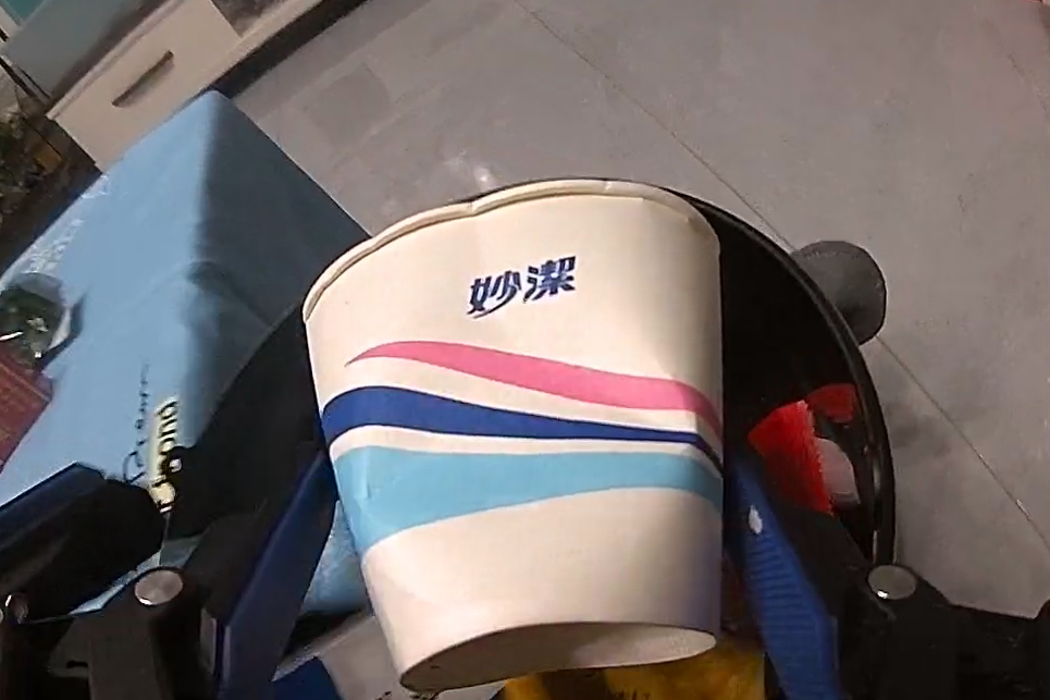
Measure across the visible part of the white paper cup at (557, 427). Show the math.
True size ≈ 6.5 cm
Edges: (332, 457), (721, 406)
Size in pixels = sqrt((721 - 332)^2 + (457 - 406)^2) = 392 px
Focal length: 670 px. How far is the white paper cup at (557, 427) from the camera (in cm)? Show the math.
Depth = focal length * true size / size in pixels = 670 * 6.5 / 392 = 11.1 cm
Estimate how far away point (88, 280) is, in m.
0.40
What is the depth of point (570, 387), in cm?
10.2
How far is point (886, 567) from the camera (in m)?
0.07
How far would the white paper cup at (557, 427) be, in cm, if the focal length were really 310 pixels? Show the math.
Depth = focal length * true size / size in pixels = 310 * 6.5 / 392 = 5.1 cm
